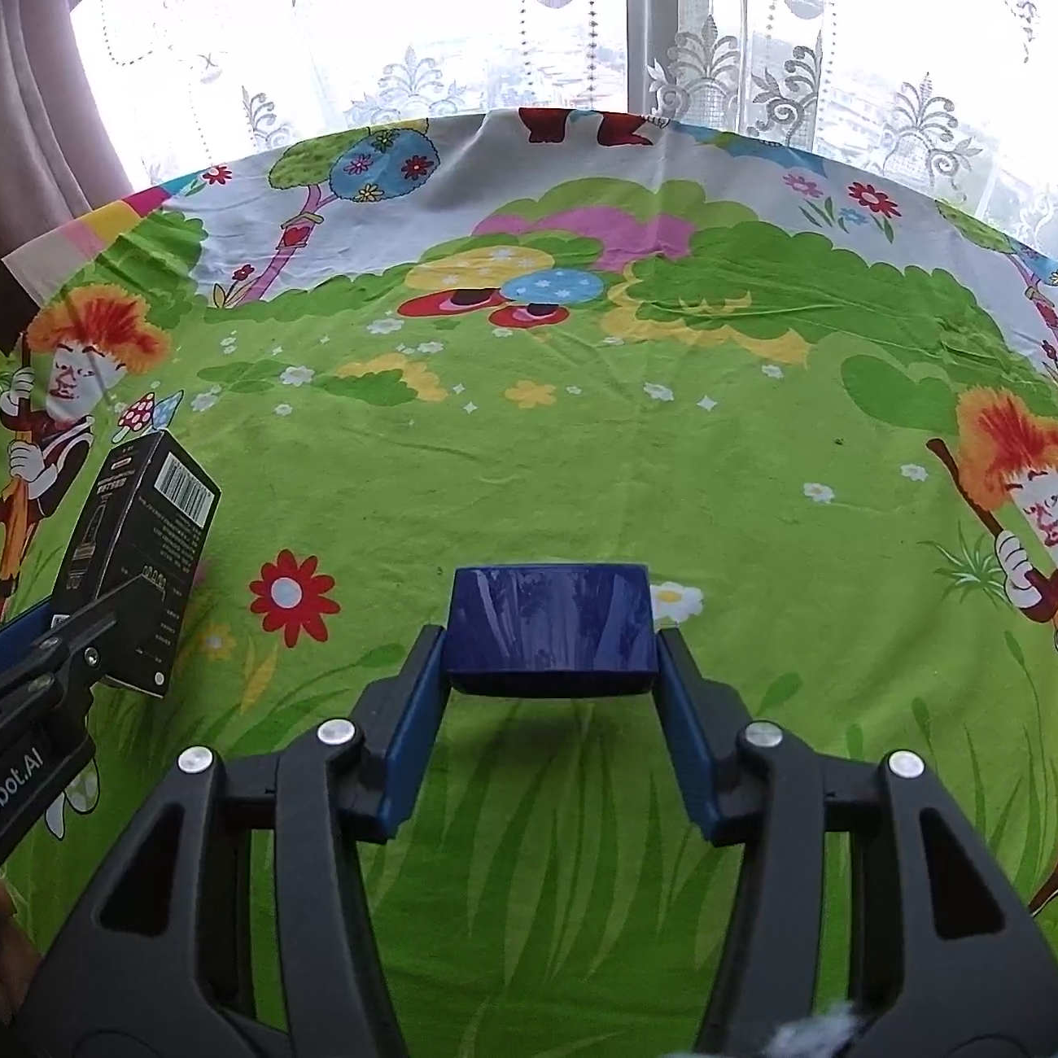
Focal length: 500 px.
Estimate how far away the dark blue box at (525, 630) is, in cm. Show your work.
Actual span ~ 4.5 cm
Opposite edges: (448, 630), (653, 630)
Span in pixels = 653 - 448 = 205 px
Depth = focal length * actual span / span in pixels = 500 * 4.5 / 205 = 11.0 cm
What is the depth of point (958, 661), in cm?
12.6
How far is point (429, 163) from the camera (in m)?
0.328
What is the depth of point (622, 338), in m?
0.226
